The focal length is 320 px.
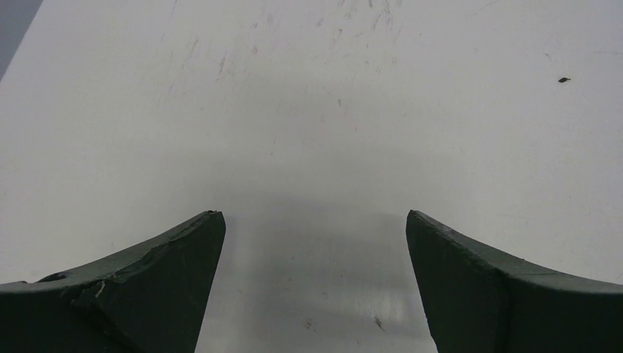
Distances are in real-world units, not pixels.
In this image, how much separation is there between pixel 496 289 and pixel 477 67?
141 millimetres

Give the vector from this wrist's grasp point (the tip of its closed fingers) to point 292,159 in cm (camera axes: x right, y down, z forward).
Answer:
(-1.2, -3.0, 2.5)

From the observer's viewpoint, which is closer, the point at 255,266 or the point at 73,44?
the point at 255,266

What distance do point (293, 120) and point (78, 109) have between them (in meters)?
0.15

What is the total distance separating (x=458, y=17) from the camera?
7.26 inches

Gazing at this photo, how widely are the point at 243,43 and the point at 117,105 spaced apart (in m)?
0.09

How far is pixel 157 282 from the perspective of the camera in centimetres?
9.0

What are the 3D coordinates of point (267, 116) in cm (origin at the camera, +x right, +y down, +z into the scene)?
(-2.8, -3.6, 18.4)

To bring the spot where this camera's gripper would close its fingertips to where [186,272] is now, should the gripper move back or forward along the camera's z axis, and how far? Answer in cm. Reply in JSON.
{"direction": "back", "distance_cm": 4.0}

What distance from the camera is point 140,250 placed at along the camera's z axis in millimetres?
94

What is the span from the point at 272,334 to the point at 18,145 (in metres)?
0.21

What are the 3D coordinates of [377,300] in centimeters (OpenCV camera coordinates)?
(2.9, 5.6, 14.8)

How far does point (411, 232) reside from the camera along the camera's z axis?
0.465ft

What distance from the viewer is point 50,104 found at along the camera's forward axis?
0.697 ft

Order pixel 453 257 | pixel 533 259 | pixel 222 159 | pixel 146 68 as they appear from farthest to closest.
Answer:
pixel 146 68
pixel 222 159
pixel 533 259
pixel 453 257

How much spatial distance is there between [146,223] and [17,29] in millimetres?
199

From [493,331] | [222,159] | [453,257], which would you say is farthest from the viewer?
[222,159]

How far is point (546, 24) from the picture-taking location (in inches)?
6.89

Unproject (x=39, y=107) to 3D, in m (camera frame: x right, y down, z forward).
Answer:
(-0.188, -0.049, 0.213)

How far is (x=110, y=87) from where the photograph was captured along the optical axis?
8.21 inches

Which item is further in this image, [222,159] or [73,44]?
[73,44]

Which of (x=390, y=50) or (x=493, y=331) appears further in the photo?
(x=390, y=50)

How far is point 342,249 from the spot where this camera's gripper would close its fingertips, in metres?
0.02

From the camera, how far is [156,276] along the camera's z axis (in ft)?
0.29

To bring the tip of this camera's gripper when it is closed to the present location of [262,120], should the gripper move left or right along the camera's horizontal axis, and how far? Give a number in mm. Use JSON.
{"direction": "left", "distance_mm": 29}

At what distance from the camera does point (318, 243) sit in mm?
159

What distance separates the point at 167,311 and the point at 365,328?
0.09 metres
